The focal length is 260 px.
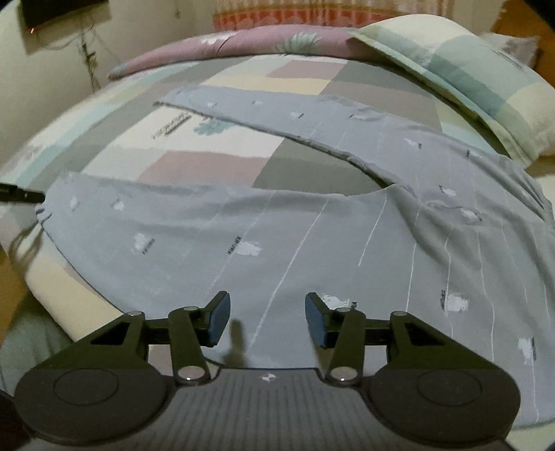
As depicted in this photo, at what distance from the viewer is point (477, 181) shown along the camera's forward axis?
25.1 cm

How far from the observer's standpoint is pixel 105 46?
1.271 meters

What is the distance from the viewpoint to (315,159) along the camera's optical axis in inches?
11.97

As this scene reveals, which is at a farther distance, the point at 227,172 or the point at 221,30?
the point at 221,30

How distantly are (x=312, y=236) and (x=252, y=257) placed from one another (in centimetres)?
5.5

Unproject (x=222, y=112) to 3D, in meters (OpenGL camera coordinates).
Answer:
(-0.089, 0.233, -0.434)

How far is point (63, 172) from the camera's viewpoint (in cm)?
39.4

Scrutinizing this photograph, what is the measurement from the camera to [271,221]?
24.2cm

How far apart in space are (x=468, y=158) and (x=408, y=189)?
6.55 inches

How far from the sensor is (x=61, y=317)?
195mm

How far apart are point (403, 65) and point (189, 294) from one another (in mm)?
748

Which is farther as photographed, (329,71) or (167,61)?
(167,61)

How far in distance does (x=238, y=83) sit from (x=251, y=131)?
28.2 cm

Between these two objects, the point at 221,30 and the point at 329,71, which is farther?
the point at 221,30

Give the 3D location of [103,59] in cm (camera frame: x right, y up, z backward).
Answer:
(-129.3, 139.1, -131.4)

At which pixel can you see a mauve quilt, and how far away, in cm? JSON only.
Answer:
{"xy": [250, 43], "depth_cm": 77.6}

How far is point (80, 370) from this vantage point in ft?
0.144

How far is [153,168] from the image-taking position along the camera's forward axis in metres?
0.336

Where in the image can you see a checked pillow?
(468, 76)
